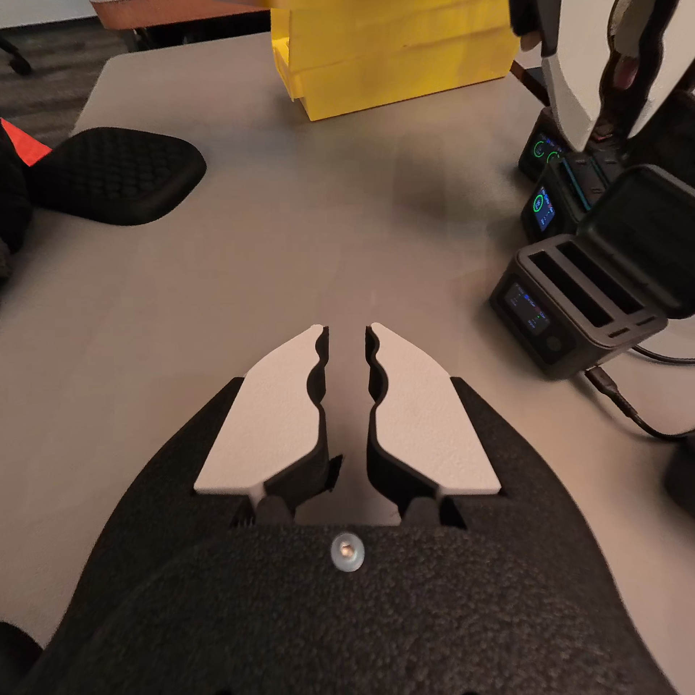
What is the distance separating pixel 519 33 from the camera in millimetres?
162

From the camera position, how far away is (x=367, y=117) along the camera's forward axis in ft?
1.163

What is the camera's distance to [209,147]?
1.128 feet

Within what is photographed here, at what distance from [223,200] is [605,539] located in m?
0.387

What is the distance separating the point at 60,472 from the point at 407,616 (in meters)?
0.236

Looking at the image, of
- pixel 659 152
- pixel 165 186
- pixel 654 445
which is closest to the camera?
pixel 654 445

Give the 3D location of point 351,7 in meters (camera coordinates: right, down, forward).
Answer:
(0.004, -0.321, 0.276)

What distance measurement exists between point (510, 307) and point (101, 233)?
0.368 meters

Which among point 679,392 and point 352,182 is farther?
point 352,182

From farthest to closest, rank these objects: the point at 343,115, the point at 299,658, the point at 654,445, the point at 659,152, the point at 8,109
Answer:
the point at 8,109 → the point at 343,115 → the point at 659,152 → the point at 654,445 → the point at 299,658

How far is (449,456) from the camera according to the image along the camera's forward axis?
0.070 meters

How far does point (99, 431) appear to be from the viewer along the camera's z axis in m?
0.192

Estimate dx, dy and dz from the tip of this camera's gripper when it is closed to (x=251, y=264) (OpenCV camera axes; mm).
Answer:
(-83, -63, 109)

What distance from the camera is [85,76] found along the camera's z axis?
214.7cm

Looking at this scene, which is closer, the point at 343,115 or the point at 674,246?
the point at 674,246

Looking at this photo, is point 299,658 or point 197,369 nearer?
point 299,658

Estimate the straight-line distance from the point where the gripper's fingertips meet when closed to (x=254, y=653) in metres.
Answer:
0.117

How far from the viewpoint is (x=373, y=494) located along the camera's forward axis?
16.6 centimetres

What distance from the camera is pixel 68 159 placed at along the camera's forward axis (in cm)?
31.1

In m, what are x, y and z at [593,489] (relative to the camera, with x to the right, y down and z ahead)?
(0.135, 0.078, 0.160)

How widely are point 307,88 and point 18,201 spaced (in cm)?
31.4

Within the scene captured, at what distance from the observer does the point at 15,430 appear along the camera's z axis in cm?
19.6

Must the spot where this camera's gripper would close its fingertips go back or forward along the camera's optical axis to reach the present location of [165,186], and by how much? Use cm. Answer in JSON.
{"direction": "forward", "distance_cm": 14.1}

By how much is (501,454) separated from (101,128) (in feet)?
1.663

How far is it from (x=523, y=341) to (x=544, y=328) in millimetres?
22

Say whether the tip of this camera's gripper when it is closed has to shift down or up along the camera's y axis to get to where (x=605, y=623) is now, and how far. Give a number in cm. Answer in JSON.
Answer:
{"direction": "down", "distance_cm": 5.1}

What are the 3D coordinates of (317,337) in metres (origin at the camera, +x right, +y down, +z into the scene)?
(-0.012, -0.004, 0.115)
